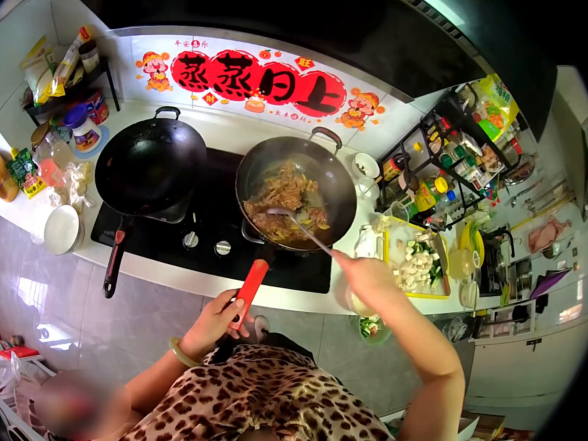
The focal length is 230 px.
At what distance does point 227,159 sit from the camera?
35.74 inches

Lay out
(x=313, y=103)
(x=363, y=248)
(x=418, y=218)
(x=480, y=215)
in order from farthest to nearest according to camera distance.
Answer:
(x=480, y=215)
(x=418, y=218)
(x=363, y=248)
(x=313, y=103)

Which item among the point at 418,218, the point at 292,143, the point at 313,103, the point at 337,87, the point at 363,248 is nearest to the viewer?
the point at 292,143

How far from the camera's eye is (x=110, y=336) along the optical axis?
948mm

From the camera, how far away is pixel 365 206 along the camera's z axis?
0.796m

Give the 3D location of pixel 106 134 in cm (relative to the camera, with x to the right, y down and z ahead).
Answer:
(-68.3, -32.6, 57.7)

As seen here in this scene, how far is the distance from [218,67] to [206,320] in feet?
2.197

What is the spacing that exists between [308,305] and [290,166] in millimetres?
414

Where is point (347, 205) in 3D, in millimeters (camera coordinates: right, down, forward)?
(144, -39, 593)

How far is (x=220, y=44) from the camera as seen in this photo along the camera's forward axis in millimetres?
465

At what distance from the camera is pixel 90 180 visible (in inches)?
19.63

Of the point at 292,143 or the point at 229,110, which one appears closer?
the point at 292,143

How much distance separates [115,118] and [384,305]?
109.2 cm

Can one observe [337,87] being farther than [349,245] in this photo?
No

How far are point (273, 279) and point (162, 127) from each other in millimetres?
606

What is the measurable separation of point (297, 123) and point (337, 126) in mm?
142

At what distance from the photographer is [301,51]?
434 mm

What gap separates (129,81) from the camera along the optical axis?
52.3 centimetres

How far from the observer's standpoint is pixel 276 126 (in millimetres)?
762

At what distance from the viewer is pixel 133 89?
1.846 ft

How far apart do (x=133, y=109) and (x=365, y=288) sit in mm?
983

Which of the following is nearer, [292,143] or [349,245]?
[292,143]

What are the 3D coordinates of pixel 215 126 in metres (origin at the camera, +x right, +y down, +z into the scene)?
(-0.277, -0.342, 0.731)
